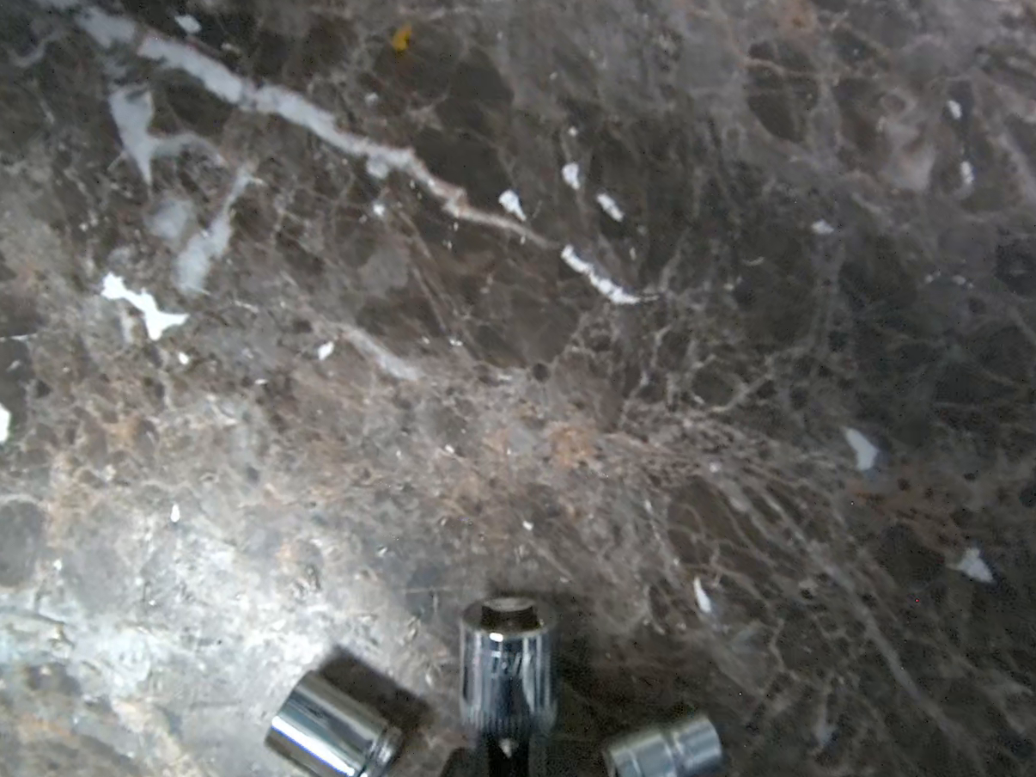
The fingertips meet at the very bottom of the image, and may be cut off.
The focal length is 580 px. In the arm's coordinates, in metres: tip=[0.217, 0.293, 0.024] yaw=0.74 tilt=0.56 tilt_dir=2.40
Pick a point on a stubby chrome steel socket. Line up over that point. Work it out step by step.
Stubby chrome steel socket: at (655, 757)
Spot straight below the gripper: (504, 766)
Gap right in the image: about 0.027 m
Gap up in the image: about -0.003 m
Image right, in the arm's axes = (cos(yaw), sin(yaw)) = (cos(0.74), sin(0.74)) = (0.738, 0.674)
Image up, in the arm's axes = (-sin(yaw), cos(yaw)) = (-0.674, 0.738)
Move = gap right * image right + gap up * image up = 0.027 * (0.738, 0.674) + (-0.003) * (-0.674, 0.738) = (0.022, 0.016) m
Goal = tip + move = (0.217, 0.293) + (0.022, 0.016) = (0.239, 0.309) m
Distance to move = sqrt(0.022^2 + 0.016^2) = 0.027 m
Lined up to begin with (within 0.02 m)? 0.027 >= 0.02, so no
